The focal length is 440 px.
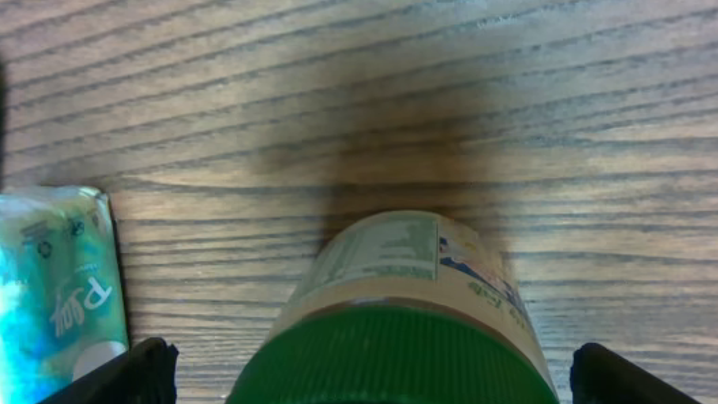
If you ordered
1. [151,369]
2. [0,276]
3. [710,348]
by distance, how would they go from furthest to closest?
1. [710,348]
2. [0,276]
3. [151,369]

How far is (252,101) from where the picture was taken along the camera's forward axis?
0.444ft

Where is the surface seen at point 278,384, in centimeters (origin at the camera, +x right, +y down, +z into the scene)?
(-1.2, 2.7, 6.7)

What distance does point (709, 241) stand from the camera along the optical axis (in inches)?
4.87

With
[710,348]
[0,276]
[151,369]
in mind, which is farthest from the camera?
[710,348]

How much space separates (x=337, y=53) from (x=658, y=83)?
0.09m

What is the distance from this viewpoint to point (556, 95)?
0.394 feet

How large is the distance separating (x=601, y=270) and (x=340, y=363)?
0.10 m

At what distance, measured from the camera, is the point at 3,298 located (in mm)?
113

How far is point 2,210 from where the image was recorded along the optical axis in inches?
4.82

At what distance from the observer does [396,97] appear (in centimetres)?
12.8

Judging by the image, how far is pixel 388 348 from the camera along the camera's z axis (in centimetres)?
6.8

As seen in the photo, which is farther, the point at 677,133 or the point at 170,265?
the point at 170,265

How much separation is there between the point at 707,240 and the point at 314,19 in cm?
13.2

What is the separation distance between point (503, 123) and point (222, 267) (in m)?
0.10

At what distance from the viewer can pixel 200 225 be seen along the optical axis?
15.0 cm

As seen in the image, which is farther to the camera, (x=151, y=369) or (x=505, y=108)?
(x=505, y=108)

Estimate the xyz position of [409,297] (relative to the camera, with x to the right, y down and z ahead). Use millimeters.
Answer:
(10, 17, 81)

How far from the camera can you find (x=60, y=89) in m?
0.14

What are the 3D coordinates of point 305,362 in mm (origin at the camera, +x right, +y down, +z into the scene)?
(-8, 25, 69)

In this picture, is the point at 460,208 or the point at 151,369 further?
the point at 460,208

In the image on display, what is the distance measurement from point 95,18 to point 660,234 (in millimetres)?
181

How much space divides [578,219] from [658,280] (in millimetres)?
32
